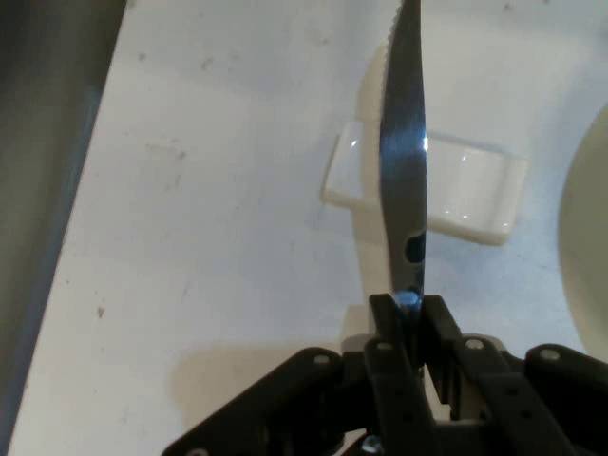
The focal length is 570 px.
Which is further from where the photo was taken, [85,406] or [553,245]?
[85,406]

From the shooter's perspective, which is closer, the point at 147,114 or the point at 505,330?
the point at 505,330

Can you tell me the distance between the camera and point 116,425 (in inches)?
9.68

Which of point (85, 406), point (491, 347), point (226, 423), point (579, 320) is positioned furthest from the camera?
point (85, 406)

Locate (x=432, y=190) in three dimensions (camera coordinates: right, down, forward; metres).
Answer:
(0.050, -0.015, 0.226)

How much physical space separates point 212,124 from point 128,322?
0.10m

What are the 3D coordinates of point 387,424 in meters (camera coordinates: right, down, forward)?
(0.014, 0.034, 0.099)

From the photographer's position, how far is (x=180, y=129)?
0.26 meters

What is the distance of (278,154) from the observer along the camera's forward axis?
10.00 inches

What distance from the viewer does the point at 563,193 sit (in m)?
0.23

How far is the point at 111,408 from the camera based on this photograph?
0.25 m

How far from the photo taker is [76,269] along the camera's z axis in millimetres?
260

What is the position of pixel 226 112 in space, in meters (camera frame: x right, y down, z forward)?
(-0.035, -0.052, 0.261)

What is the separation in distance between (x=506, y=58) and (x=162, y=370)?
197 millimetres

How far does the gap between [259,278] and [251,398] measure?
0.427 ft

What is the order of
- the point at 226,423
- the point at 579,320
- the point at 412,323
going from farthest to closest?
1. the point at 579,320
2. the point at 412,323
3. the point at 226,423

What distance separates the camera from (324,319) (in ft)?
0.78

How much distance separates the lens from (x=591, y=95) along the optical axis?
0.24 m

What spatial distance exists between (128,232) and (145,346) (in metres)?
0.05

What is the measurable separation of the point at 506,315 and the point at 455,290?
21 mm

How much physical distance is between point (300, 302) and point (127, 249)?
8.2cm

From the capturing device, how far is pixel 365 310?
0.24m

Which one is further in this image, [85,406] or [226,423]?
[85,406]
